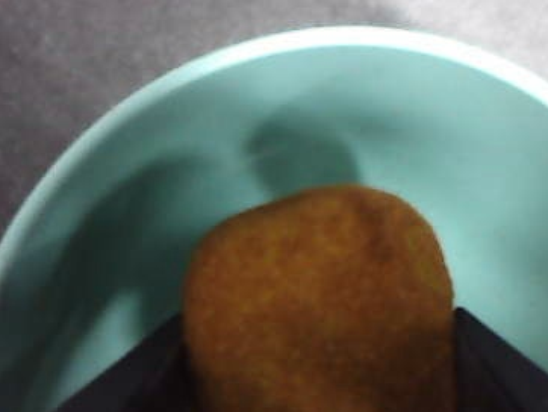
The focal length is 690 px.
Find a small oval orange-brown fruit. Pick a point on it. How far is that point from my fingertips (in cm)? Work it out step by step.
Where the fingertips would meet: at (329, 331), depth ~ 12.3 cm
Small oval orange-brown fruit: at (320, 293), depth ~ 11.0 cm
Forward = object depth - fingertip depth = 11.0 - 12.3 = -1.3 cm
Right of the fingertips ~ -0.2 cm
Down from the fingertips ~ -0.9 cm
Total distance = sqrt(forward**2 + right**2 + down**2) = sqrt((-1.3)**2 + (-0.2)**2 + (-0.9)**2) = 1.6 cm
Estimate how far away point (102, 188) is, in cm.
11.9
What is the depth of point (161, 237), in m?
0.153
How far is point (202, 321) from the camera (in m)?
0.111
